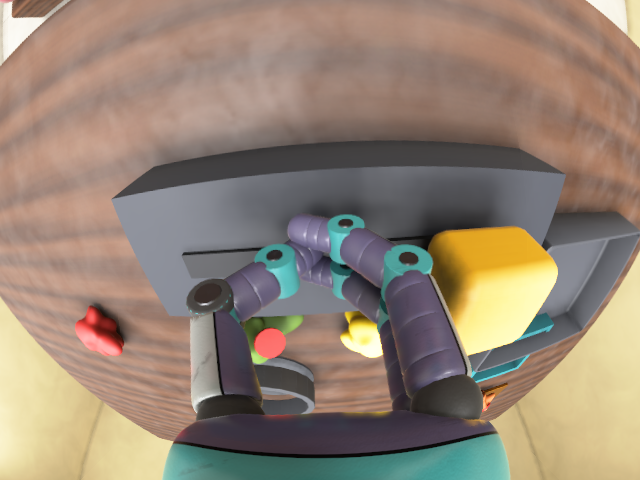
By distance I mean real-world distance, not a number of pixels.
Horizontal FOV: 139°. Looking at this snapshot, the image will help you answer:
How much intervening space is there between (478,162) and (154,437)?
3269 mm

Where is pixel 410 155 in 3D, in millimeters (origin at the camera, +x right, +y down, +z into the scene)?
(45, -42, 121)

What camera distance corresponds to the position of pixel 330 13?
0.345ft

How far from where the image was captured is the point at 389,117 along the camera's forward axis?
5.52 inches

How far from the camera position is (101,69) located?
105 millimetres

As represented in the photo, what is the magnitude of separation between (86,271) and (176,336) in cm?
12.5

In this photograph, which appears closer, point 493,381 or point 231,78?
point 231,78

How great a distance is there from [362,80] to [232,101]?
0.075 meters

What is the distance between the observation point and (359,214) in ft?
0.393

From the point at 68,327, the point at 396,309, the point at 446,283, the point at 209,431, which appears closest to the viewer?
the point at 209,431

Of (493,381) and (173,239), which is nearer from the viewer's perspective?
(173,239)

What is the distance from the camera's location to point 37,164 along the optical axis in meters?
0.130

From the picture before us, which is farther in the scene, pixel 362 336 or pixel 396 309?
pixel 362 336

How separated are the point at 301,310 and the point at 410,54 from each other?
6.50 inches

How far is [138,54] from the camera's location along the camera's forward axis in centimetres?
10.5

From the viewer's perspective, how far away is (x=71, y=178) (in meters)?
0.144

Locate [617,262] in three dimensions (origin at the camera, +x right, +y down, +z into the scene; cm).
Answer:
(38.1, 2.9, 17.9)

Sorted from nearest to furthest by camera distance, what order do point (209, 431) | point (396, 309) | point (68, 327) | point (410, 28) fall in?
point (209, 431), point (396, 309), point (410, 28), point (68, 327)

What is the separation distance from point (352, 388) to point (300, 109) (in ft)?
1.153

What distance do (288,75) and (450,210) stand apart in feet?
0.368

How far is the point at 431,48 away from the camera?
0.115 m

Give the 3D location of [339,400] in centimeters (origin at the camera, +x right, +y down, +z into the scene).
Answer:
(3.0, 25.1, 35.9)

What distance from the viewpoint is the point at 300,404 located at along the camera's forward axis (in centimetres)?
30.0
